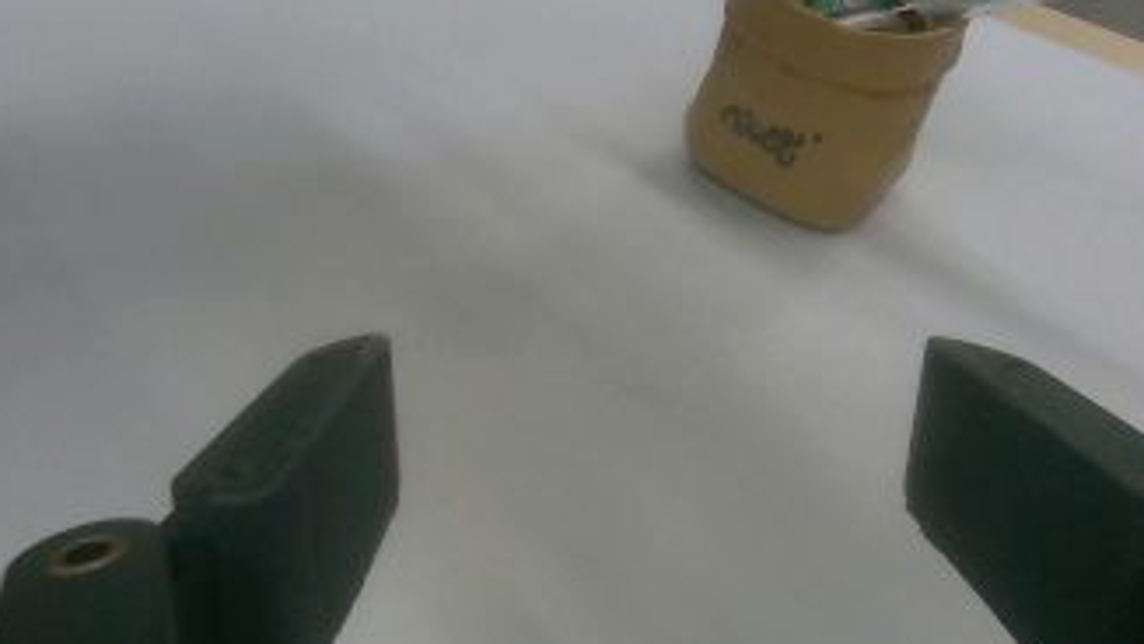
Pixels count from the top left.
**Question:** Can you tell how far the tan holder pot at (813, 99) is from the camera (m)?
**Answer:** I'd say 0.245 m.

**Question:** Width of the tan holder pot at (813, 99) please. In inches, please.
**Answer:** I'd put it at 2.9 in.

